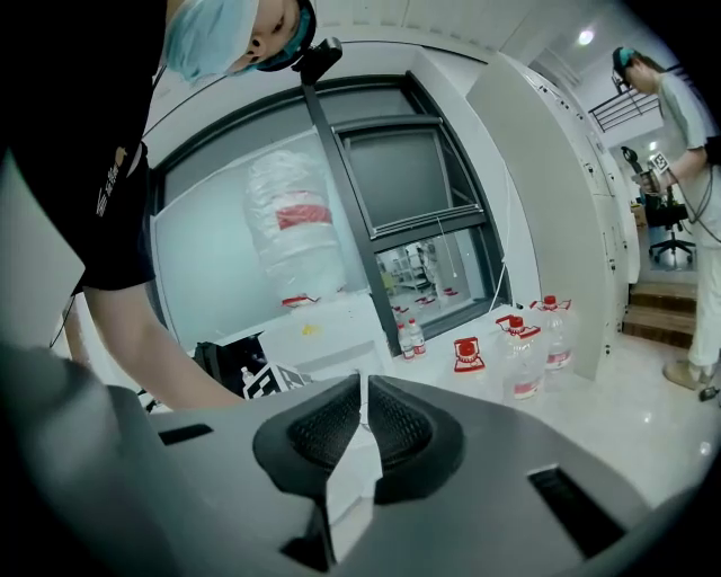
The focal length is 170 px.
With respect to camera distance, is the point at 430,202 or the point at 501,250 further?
the point at 430,202

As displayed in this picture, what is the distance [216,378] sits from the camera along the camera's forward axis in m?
0.781

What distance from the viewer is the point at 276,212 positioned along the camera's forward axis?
0.397m

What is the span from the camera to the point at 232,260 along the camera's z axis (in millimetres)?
1011

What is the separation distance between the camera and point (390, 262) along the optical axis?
138.9 cm

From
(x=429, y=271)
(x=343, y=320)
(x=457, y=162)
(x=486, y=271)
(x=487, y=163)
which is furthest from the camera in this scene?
(x=429, y=271)

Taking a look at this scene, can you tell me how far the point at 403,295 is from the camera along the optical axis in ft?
5.101

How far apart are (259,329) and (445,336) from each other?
48.98 inches

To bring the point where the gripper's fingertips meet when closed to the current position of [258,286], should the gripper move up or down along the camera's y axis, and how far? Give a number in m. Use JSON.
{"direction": "up", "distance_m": 0.071}

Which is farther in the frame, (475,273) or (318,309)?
(475,273)

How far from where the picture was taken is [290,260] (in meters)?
0.407

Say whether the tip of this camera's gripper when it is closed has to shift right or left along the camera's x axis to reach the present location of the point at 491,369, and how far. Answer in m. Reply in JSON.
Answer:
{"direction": "right", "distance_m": 0.498}

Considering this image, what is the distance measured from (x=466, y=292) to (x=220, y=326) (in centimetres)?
219.1

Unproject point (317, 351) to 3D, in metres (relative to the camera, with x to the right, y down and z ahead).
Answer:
(-0.115, 0.150, 0.391)

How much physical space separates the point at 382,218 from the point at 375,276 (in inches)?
17.81

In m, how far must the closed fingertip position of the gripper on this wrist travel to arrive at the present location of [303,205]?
0.440

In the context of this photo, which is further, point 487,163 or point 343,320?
point 487,163

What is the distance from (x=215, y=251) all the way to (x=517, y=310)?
7.215 ft

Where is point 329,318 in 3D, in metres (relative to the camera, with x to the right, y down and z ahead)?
(-0.082, 0.068, 0.392)

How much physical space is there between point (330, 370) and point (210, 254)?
1.283 meters

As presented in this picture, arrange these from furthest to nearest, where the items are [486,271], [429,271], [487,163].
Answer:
[429,271]
[486,271]
[487,163]

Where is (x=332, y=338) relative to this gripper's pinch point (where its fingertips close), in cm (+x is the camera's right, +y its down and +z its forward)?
(-6.8, 6.5, 28.7)

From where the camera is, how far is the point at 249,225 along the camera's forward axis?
435 mm

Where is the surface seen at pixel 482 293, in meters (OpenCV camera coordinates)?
(1.054, 0.037, 1.336)

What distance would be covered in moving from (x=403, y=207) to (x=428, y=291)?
2.753ft

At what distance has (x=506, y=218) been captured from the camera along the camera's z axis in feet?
2.897

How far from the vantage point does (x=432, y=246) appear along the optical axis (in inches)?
58.37
